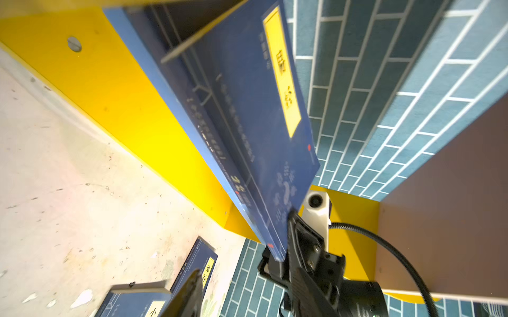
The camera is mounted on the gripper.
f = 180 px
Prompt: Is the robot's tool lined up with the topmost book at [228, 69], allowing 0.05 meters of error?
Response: no

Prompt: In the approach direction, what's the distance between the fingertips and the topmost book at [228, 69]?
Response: 5 centimeters

